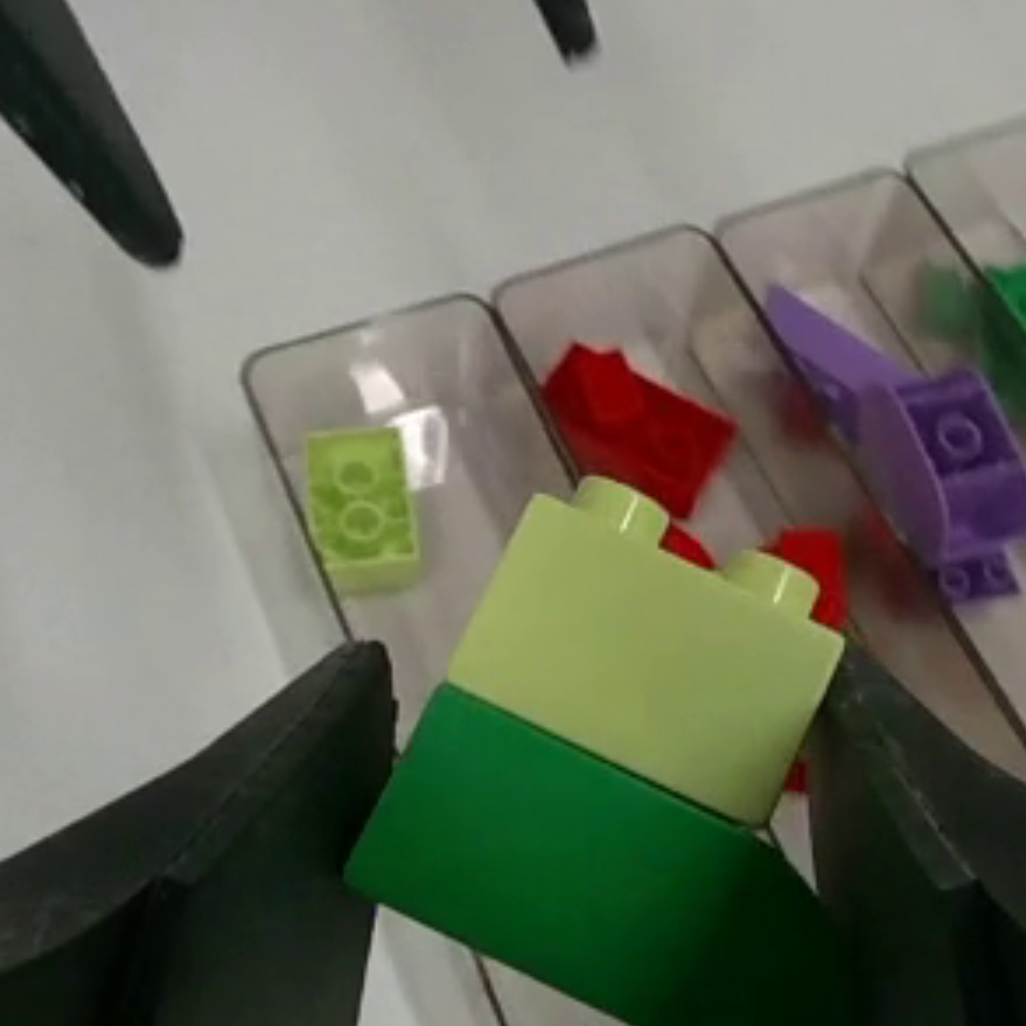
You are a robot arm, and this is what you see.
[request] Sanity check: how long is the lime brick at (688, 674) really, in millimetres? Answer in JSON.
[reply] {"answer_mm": 32}
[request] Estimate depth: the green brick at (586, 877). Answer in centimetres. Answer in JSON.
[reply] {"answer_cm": 12.1}
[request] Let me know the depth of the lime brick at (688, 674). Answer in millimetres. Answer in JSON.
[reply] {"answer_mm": 127}
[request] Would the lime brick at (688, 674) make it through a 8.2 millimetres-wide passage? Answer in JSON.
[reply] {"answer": false}
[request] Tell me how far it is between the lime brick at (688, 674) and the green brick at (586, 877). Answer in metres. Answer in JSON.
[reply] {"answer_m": 0.020}
